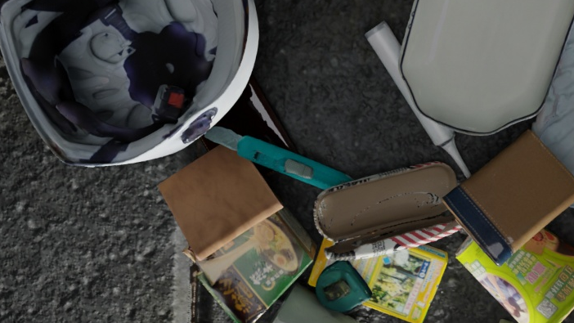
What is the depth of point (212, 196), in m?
0.775
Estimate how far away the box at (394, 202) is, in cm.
79.3
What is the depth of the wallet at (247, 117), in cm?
82.9
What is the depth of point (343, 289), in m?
0.820
